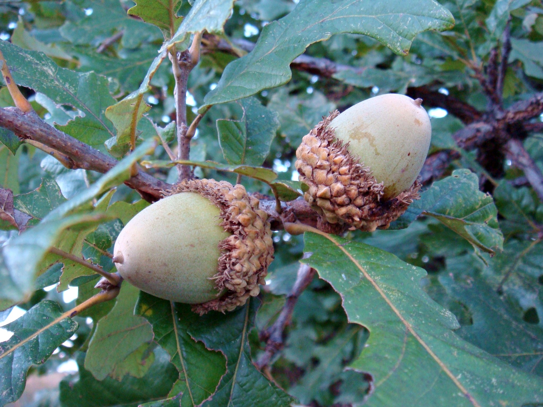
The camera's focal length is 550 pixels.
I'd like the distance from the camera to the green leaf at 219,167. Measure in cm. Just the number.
12.4
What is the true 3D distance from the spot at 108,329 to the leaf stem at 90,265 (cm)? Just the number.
3.7
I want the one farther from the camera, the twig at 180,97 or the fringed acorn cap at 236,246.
twig
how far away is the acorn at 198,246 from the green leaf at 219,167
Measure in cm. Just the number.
2.0
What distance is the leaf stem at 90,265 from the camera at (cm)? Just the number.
13.7
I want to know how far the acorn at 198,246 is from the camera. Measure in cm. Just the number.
13.0
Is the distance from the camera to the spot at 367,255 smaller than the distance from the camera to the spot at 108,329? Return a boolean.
True
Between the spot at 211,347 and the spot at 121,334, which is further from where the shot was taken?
spot at 121,334
